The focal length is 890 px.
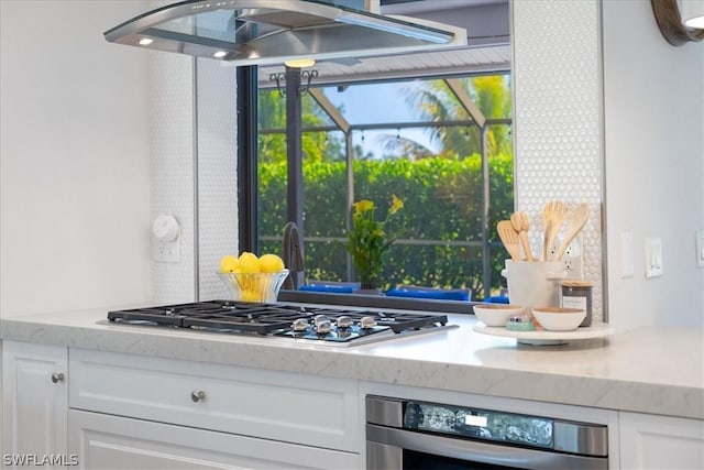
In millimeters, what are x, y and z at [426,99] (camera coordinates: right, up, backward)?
(559, 1018, -6734)

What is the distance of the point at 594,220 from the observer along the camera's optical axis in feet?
7.42

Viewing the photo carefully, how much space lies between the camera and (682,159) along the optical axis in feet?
8.75

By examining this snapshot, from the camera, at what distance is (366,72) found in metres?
3.80

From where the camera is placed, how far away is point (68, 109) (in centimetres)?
291

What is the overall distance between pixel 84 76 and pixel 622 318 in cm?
187

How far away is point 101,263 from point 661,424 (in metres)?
2.02

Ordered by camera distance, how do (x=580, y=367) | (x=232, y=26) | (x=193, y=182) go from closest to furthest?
(x=580, y=367), (x=232, y=26), (x=193, y=182)

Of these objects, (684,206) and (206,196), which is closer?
(684,206)

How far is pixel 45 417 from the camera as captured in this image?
2568mm

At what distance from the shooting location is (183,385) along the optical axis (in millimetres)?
2271

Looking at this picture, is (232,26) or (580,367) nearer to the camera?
(580,367)

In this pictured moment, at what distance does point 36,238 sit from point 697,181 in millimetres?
2071

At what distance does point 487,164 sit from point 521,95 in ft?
14.3

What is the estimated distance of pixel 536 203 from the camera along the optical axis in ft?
7.80

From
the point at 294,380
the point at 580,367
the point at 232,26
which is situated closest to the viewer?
the point at 580,367

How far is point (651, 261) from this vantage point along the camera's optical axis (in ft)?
7.93

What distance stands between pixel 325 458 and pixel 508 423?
0.46m

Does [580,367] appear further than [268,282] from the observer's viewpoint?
No

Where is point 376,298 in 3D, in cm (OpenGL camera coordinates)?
(8, -21, -300)

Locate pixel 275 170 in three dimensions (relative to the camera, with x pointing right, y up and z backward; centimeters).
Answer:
(-35, 29, -406)

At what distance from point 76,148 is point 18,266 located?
0.44 metres

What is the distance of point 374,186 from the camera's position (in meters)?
6.78
